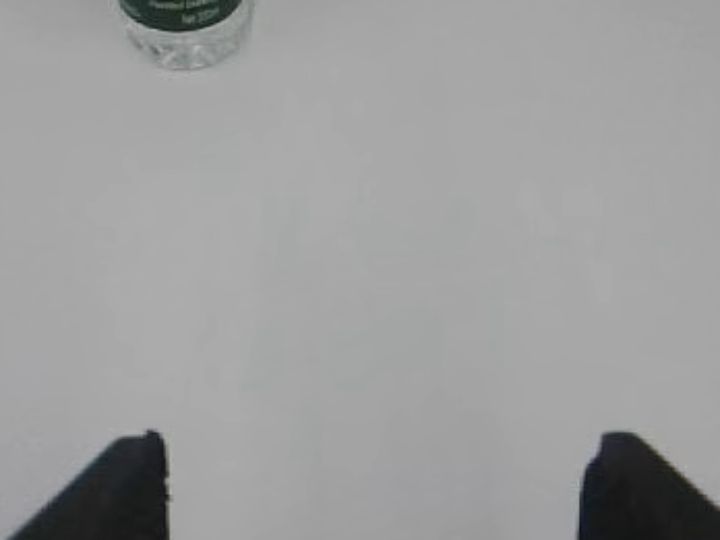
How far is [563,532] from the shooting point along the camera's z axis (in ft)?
1.140

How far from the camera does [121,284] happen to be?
16.00 inches

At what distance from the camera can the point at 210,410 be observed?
1.228 feet

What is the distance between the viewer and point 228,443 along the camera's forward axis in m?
0.366

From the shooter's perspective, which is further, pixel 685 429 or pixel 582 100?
pixel 582 100

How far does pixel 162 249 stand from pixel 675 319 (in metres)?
0.207

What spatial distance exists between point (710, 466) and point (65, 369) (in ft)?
0.782

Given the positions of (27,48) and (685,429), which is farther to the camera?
(27,48)

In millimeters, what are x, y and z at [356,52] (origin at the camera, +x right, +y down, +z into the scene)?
(-1, -104, 485)

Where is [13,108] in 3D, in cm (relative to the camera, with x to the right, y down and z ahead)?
(-15.6, -7.3, 46.1)

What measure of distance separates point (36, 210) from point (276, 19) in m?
0.153

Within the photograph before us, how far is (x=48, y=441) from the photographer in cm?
36.6

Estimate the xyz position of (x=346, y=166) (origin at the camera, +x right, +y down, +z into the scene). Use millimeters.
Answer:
(-6, -45, 443)

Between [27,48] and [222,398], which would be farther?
[27,48]

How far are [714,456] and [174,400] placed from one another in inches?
7.74

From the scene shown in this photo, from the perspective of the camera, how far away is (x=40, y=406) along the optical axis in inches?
14.74

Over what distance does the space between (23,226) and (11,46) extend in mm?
110

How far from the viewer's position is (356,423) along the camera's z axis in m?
0.372

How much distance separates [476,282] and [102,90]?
197 millimetres

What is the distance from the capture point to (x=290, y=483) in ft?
1.173

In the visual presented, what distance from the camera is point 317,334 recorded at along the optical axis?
1.290 feet
